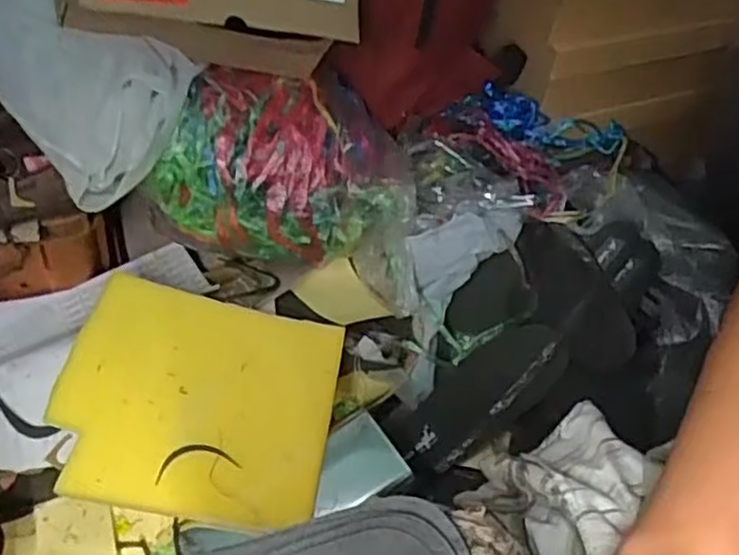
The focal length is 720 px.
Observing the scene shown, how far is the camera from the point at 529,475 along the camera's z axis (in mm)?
412

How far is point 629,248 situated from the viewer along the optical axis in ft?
3.04

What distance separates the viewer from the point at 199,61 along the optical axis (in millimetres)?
733

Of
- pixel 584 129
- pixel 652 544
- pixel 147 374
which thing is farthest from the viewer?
pixel 584 129

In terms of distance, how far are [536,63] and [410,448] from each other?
0.49 m

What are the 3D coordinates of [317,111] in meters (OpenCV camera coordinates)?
(-0.058, -0.182, 0.792)

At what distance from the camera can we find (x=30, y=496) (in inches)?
32.80

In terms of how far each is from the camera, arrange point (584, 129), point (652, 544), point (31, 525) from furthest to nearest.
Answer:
point (584, 129), point (31, 525), point (652, 544)

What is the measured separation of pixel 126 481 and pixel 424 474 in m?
0.35

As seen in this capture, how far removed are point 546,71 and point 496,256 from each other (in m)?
0.23

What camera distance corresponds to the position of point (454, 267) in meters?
0.88

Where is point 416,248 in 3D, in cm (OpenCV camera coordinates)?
(5.6, -3.5, 85.7)

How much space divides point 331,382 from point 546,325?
26.9cm

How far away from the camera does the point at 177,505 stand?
0.68 m

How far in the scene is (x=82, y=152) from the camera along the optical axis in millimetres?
708

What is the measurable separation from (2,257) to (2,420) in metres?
0.18

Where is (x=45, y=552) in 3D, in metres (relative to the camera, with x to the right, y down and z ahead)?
(-0.363, 0.308, 0.808)

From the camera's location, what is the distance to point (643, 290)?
0.91 meters

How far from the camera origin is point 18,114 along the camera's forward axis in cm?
69.0

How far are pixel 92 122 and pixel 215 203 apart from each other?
14.4 centimetres

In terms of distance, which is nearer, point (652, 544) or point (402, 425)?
point (652, 544)

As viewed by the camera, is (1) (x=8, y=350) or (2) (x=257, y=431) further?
(1) (x=8, y=350)

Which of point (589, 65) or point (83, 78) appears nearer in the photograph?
point (83, 78)
